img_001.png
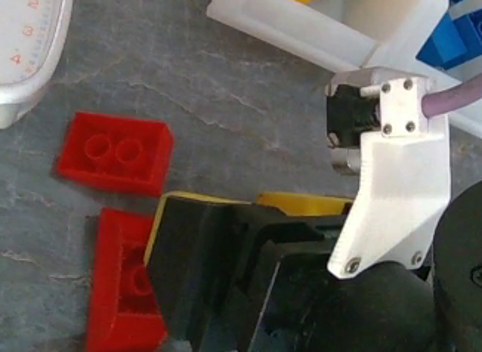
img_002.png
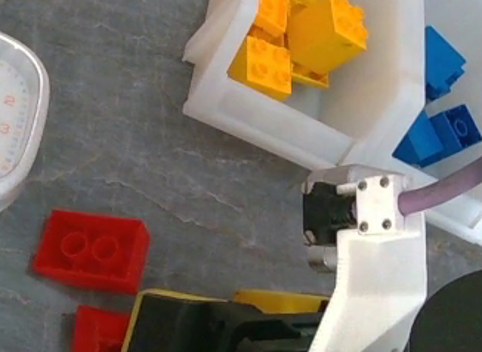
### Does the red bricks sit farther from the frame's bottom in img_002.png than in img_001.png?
no

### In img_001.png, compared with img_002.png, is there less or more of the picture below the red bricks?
more

